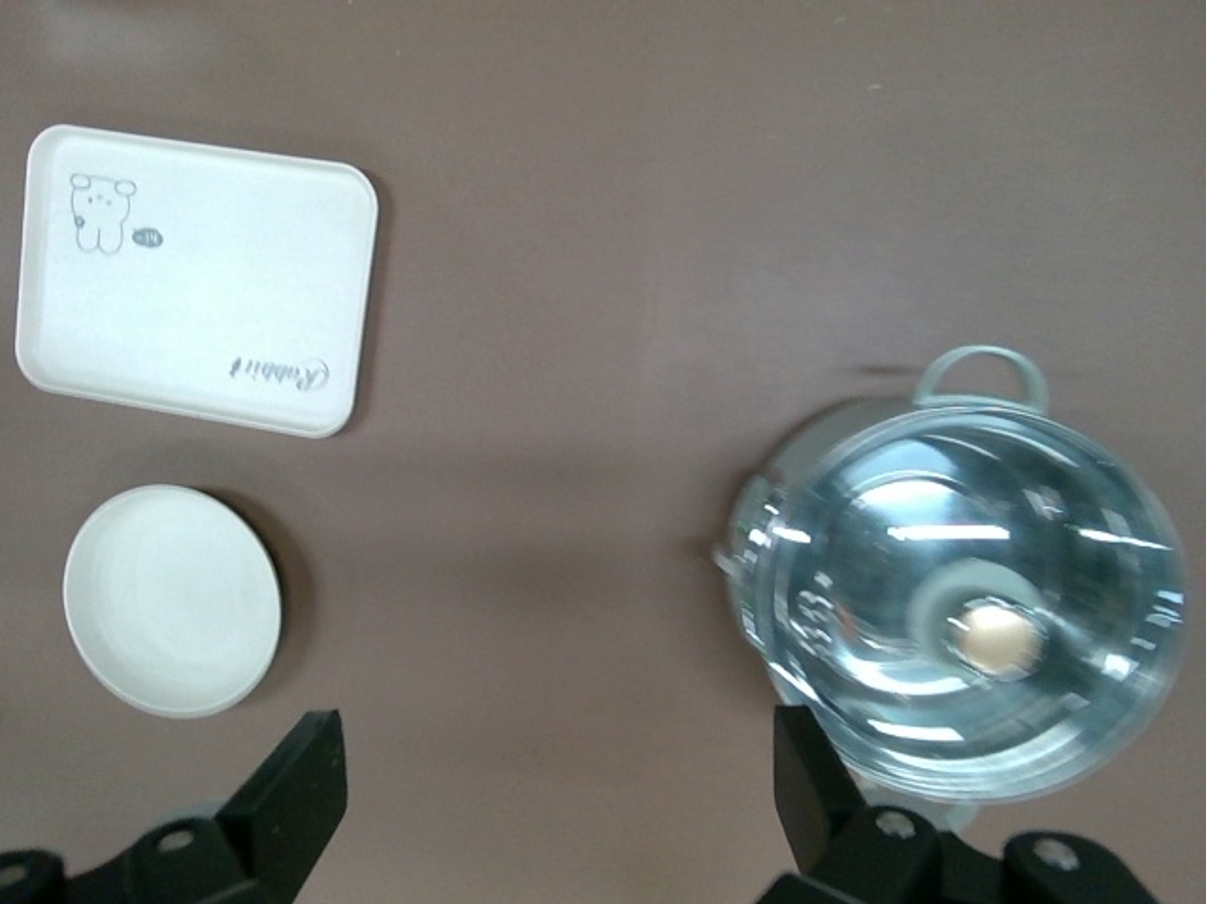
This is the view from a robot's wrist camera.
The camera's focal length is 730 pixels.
**Tapping the cream tray at pixel (189, 283) on its right edge sends it which way, toward the centre or away from the centre of the image?**
away from the centre

**For the round plate at pixel (172, 599) to be kept by the crop, which half of the frame should be trimmed off, left or right?**
right

